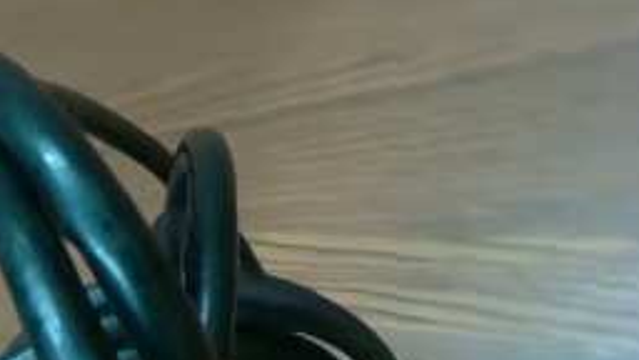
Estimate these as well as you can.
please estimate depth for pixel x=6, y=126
7.5 cm

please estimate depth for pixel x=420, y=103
47.9 cm

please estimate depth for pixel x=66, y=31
64.9 cm

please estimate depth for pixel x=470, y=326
41.0 cm

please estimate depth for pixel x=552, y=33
46.6 cm

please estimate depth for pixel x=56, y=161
7.4 cm

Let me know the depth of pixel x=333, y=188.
47.6 cm

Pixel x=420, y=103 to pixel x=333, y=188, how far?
7.1 cm

